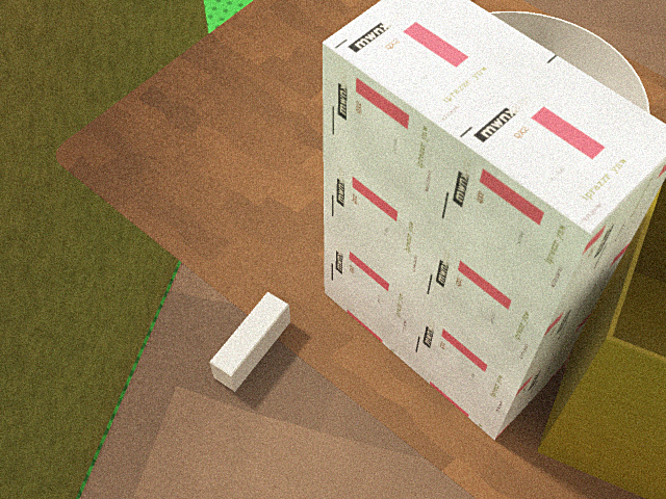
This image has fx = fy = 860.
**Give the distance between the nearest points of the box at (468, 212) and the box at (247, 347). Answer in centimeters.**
Roughly 2.7 cm.

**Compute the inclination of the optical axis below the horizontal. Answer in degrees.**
Roughly 58 deg.

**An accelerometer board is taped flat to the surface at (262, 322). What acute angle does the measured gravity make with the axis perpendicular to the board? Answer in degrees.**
Roughly 0 deg.

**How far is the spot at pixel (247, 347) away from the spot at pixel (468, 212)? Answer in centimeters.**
Roughly 17.4 cm.

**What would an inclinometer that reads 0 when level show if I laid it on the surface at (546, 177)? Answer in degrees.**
Roughly 0 deg.

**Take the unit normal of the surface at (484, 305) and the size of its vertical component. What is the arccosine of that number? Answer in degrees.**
Roughly 90 deg.

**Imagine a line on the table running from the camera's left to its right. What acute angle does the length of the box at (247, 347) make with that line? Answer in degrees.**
Roughly 56 deg.

